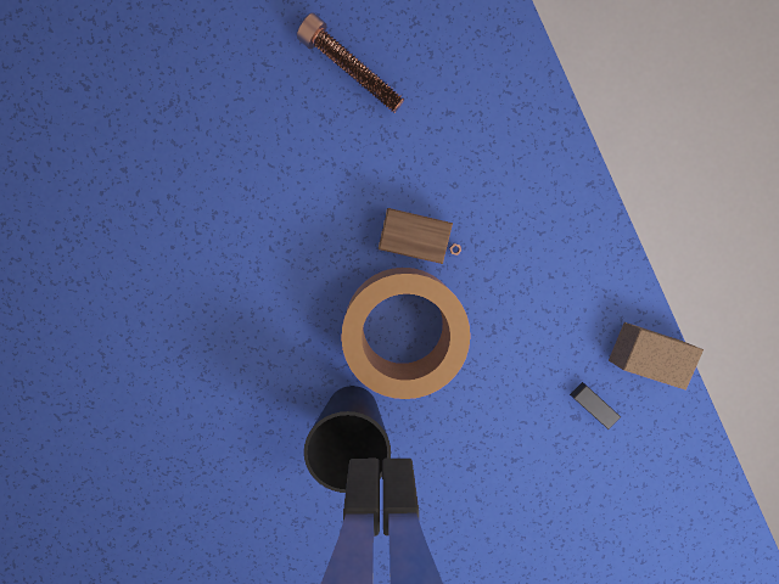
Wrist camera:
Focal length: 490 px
Depth estimate for the roll of tape at (422,369), please. Reply in plain English.
About 438 millimeters from the camera.
The box at (655,355) right of the gripper?
yes
Which of the block at (595,405) and the block at (415,235) has the smaller distance to the fingertips? Reply in plain English.
It's the block at (415,235) that's closer.
